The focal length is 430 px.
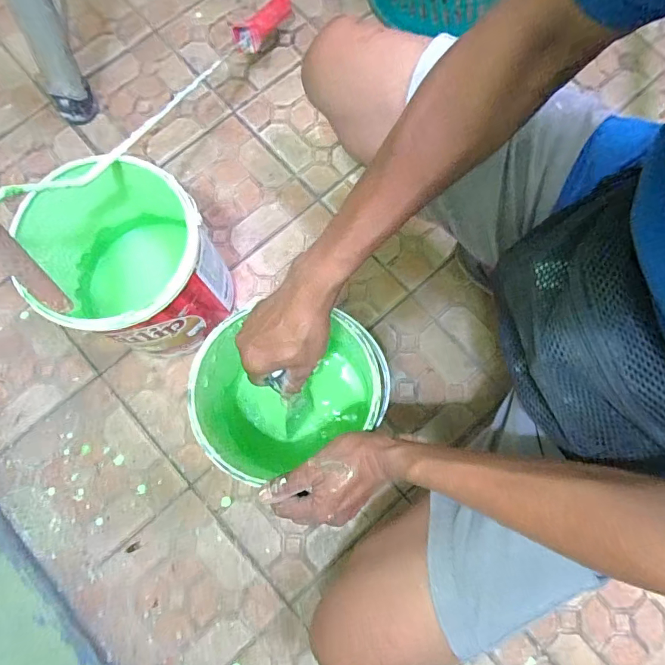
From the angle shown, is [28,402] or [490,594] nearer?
[490,594]

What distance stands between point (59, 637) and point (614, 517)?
0.58m

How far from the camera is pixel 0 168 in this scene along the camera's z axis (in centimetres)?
69.4

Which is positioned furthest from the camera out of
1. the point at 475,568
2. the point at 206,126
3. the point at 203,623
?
the point at 206,126

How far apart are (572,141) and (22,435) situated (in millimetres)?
725

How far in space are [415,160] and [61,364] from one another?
553 mm

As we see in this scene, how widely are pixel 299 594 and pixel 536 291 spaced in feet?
1.52

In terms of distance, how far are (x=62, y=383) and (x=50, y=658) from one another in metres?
0.33

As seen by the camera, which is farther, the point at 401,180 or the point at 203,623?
the point at 203,623

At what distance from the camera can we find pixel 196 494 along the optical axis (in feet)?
1.83

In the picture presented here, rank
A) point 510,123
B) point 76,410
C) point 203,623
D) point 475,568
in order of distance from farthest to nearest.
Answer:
point 76,410 → point 203,623 → point 475,568 → point 510,123

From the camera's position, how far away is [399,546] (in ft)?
1.26

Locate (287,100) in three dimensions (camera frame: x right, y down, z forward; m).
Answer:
(-0.068, -0.360, 0.708)

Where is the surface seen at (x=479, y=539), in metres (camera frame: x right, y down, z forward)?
(0.122, 0.173, 0.338)

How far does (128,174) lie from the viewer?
1.684 feet

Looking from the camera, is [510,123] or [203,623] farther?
[203,623]

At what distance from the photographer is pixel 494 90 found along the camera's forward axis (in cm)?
28.4

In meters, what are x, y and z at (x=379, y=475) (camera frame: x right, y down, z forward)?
(0.040, 0.122, 0.354)

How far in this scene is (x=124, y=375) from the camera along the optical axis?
60.4 cm

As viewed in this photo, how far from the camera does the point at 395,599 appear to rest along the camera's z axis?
14.16 inches

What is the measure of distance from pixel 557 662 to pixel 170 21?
1105 mm

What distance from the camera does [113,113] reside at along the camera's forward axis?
722 mm

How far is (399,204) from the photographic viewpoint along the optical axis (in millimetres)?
314
